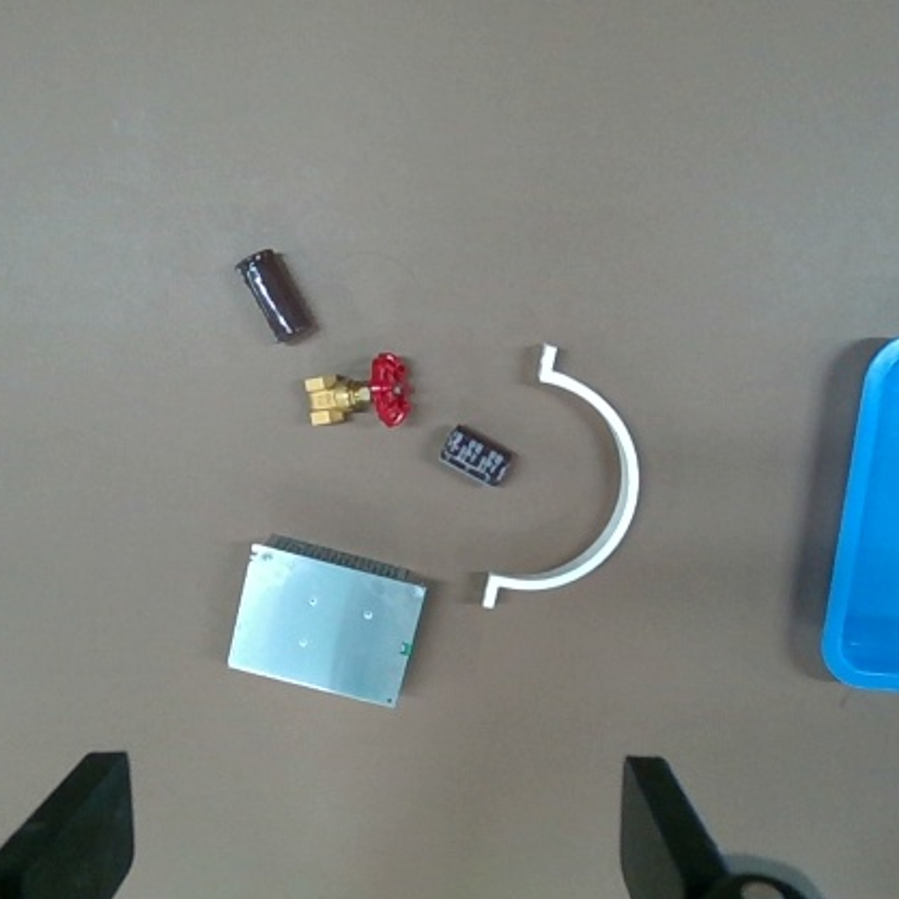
**Along the gripper's axis, how far is the red handwheel ahead of the jaws?**
Around 0.420 m forward.

**To aim straight at the red handwheel, how far up or down in the gripper's frame should the gripper travel?**
Looks like 0.092 m up.

